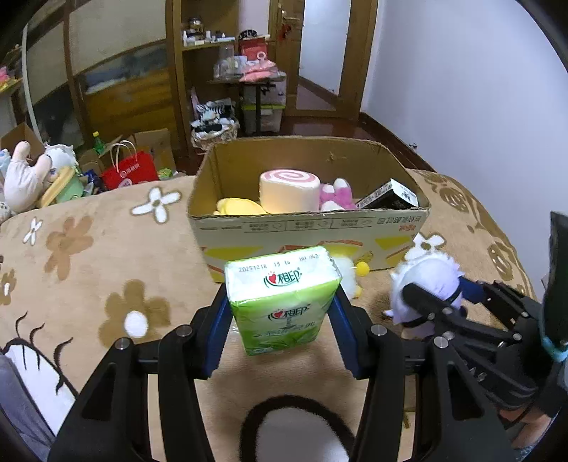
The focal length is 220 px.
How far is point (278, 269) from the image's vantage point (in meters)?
0.098

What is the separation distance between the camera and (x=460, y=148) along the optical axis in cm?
92.2

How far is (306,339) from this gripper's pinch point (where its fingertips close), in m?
0.041

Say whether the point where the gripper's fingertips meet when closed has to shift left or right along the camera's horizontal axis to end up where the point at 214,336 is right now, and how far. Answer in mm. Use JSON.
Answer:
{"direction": "left", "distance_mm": 26}

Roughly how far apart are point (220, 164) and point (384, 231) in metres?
0.223

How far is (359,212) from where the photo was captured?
0.584 feet

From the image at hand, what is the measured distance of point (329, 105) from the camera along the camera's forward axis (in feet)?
5.816

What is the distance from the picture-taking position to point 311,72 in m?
1.507

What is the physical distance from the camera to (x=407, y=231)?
20.9cm

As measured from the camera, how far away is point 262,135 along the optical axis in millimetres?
1453

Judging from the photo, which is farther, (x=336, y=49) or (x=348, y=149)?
(x=336, y=49)

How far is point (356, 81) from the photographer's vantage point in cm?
156.4

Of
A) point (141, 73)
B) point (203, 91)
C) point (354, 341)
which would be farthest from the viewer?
point (203, 91)

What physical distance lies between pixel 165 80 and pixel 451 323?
1.416m

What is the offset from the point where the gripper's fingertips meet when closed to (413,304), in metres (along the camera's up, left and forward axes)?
(-0.020, -0.102, 0.009)

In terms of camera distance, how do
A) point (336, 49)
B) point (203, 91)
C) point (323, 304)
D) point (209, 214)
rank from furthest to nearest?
1. point (336, 49)
2. point (203, 91)
3. point (209, 214)
4. point (323, 304)

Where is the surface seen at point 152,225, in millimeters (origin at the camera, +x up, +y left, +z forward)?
(10, 200, 301)

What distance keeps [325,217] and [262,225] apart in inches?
2.07

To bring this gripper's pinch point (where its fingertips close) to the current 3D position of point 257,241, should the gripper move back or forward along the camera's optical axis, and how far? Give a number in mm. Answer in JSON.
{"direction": "forward", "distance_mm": 64}

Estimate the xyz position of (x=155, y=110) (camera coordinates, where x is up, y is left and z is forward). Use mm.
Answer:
(721, 747, 998)

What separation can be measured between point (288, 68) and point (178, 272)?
180.4 cm

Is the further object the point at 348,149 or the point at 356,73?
the point at 356,73

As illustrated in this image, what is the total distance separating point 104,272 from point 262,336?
28.2 centimetres

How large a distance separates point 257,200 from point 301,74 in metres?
1.762

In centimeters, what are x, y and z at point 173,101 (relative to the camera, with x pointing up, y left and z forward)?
(72.0, 59.5, 94.8)

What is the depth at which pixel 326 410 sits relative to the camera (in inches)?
6.25
